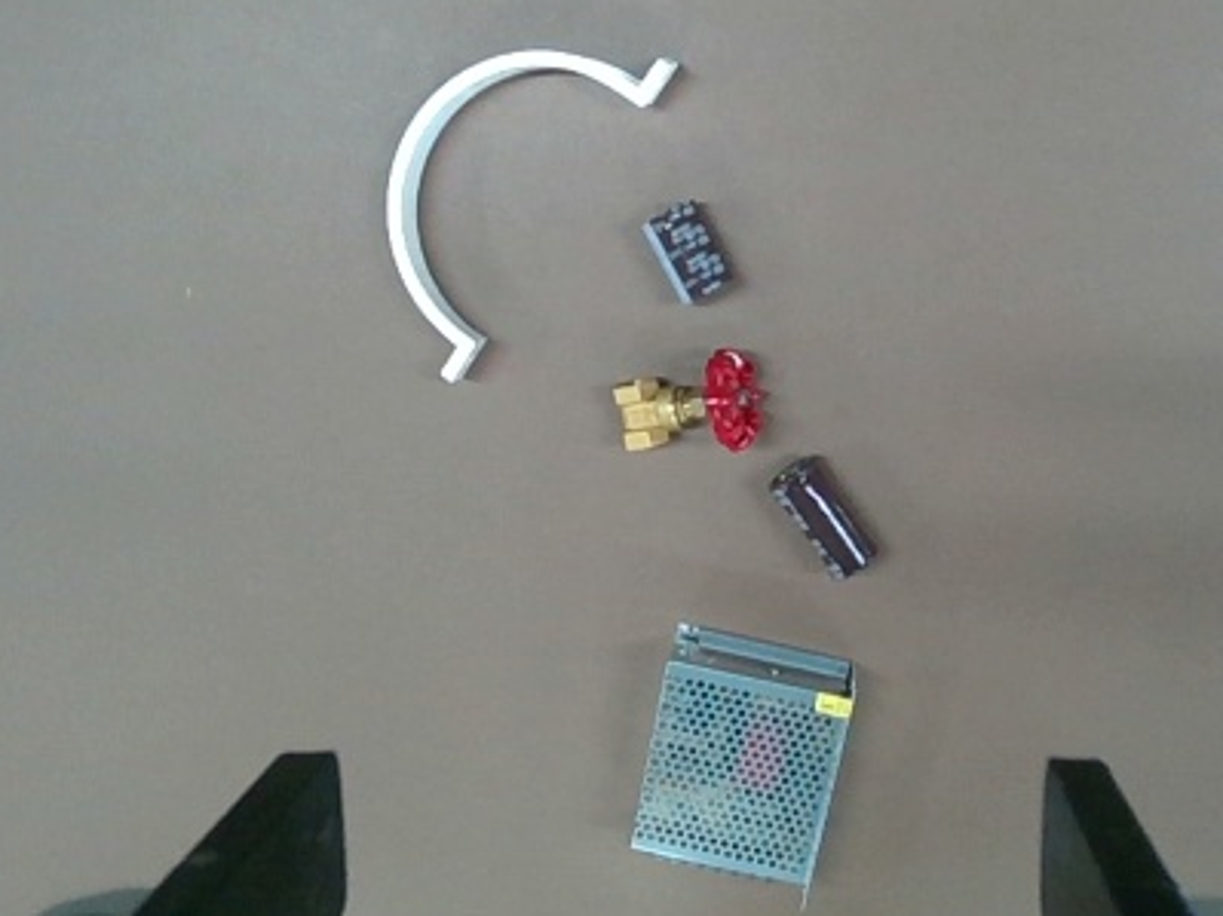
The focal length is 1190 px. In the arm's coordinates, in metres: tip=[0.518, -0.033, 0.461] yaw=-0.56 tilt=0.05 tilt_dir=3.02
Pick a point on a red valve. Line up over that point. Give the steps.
Red valve: pixel (734, 393)
Where the gripper would land: (790, 394)
Error right in the image ≈ -0.026 m
Error up in the image ≈ 0.006 m
Image right, in the arm's axes = (cos(yaw), sin(yaw)) = (cos(-0.56), sin(-0.56)) = (0.847, -0.531)
Image up, in the arm's axes = (-sin(yaw), cos(yaw)) = (0.531, 0.847)
Move = error right * image right + error up * image up = -0.026 * (0.847, -0.531) + 0.006 * (0.531, 0.847) = (-0.019, 0.019) m
Target = tip + move = (0.518, -0.033) + (-0.019, 0.019) = (0.499, -0.014) m
Distance to move = sqrt((-0.019)^2 + 0.019^2) = 0.027 m
Already lined up (within 0.02 m)? 0.027 >= 0.02, so no
